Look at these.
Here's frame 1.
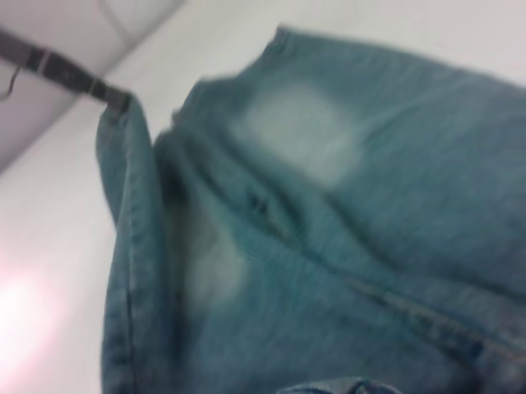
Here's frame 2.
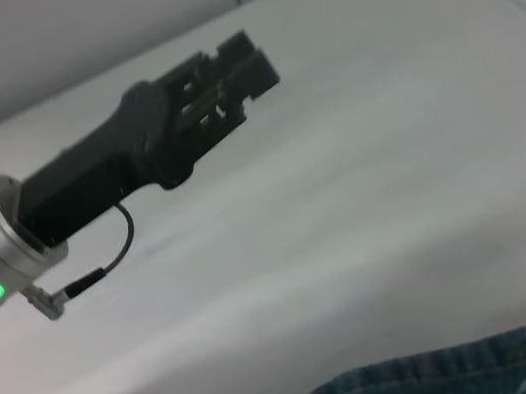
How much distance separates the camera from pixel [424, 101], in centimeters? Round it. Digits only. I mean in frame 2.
49
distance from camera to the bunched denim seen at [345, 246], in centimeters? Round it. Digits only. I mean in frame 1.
33
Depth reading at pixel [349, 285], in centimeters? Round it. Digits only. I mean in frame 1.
31
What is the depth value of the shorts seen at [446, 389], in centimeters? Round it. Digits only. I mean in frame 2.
34
